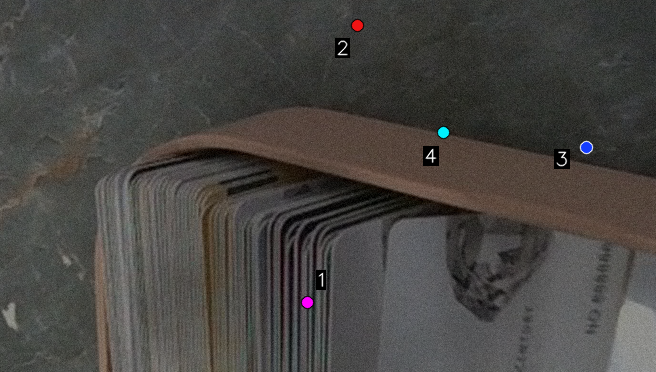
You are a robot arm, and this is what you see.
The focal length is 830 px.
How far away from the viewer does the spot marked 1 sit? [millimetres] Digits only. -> 144
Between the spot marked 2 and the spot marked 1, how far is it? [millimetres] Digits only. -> 72
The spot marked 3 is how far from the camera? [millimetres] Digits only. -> 172
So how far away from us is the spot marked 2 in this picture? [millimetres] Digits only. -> 189
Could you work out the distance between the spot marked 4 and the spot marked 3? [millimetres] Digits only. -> 31
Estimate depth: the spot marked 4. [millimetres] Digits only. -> 186
